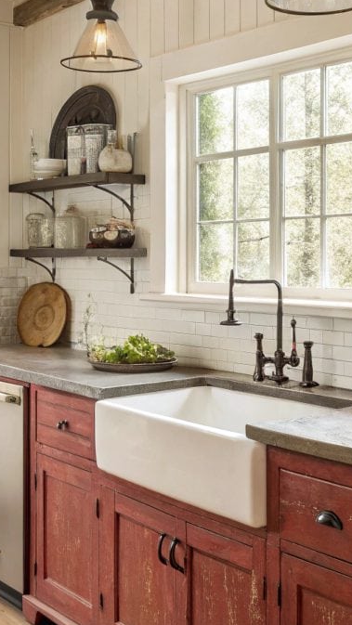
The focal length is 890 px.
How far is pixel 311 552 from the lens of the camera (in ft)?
7.53

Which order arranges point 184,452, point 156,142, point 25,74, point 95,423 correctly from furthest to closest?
point 25,74
point 156,142
point 95,423
point 184,452

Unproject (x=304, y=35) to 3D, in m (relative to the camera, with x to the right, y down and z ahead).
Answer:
(0.47, -1.02, 3.23)

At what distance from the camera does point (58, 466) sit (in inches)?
139

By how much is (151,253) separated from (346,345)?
128cm

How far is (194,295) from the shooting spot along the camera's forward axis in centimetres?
395

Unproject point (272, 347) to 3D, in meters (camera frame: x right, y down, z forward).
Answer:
(0.38, 0.14, 3.47)

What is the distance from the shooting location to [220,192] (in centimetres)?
387

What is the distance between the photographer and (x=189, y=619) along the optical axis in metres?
2.76

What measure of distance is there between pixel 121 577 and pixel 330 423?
1091mm

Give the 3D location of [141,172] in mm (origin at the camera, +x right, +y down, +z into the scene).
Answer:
(-159, -661, 4201)

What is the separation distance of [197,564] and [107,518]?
55 centimetres

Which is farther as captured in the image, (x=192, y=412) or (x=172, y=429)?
(x=192, y=412)

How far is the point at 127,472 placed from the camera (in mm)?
2970

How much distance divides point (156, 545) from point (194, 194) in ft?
5.58

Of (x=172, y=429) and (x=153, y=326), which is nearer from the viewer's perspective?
(x=172, y=429)

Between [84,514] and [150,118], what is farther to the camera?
[150,118]

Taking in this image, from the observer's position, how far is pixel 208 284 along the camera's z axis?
3921 millimetres

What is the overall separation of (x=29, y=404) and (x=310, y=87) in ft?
5.63

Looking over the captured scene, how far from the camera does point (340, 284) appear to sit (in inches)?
130

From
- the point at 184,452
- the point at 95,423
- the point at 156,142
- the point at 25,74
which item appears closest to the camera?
the point at 184,452

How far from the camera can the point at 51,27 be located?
4936mm

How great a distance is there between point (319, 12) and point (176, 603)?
1.85 meters
